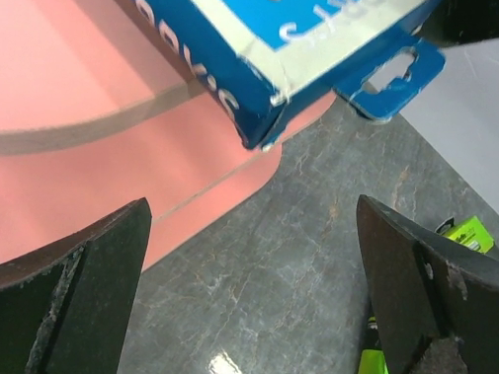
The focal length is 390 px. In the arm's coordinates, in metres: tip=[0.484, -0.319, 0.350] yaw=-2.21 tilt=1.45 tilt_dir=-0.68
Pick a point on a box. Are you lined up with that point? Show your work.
Box: at (283, 11)
Spot straight below the gripper: (161, 331)
Offset right in the picture ≈ -0.009 m, after correcting for the viewing angle (in raw pixels, the point is right of the landing spot)
Offset up in the picture ≈ 0.037 m
Picture right, in the arm's axes = (cos(yaw), sin(yaw)) = (cos(-2.21), sin(-2.21)) = (-0.597, -0.803)
Picture up, in the arm's axes = (-sin(yaw), cos(yaw)) = (0.803, -0.597)
Move = offset right × picture right + offset up × picture up = -0.009 × (-0.597, -0.803) + 0.037 × (0.803, -0.597) = (0.035, -0.015) m
Target = tip + move = (0.484, -0.319) + (0.035, -0.015) = (0.519, -0.334) m
Length of the move = √(0.035² + (-0.015)²) = 0.038 m
Lined up (within 0.02 m)? 0.038 ≥ 0.02, so no
